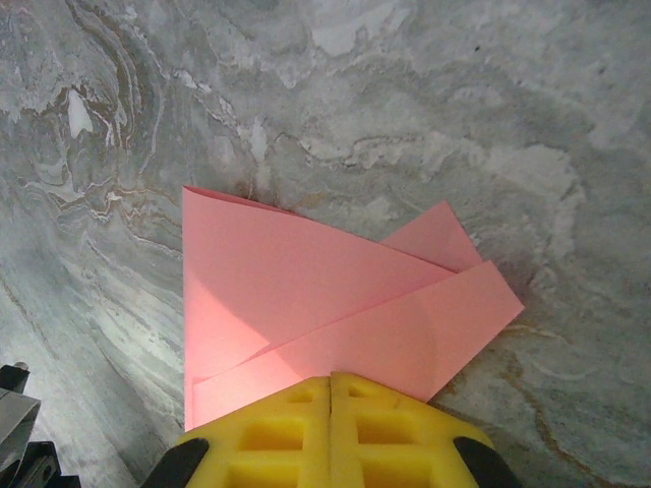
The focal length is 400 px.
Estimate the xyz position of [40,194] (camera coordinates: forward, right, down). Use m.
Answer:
(0.203, -0.148, -0.026)

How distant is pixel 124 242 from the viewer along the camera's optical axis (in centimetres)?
15.2

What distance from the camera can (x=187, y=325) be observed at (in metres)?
0.127

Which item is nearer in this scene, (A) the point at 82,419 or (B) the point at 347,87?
(B) the point at 347,87

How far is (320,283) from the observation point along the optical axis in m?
0.089

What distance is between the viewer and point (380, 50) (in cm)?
7.1

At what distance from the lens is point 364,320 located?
83 mm

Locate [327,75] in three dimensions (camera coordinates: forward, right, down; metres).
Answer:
(0.079, 0.000, -0.034)

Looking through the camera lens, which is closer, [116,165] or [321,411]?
[321,411]

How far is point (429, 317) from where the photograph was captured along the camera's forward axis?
73 mm

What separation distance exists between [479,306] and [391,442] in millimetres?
30

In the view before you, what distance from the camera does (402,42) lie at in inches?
2.69

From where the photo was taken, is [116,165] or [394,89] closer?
[394,89]

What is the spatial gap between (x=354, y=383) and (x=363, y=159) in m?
0.047

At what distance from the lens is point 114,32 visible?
12.6 centimetres

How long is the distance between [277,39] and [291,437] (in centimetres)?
8.1

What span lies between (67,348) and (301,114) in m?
0.221
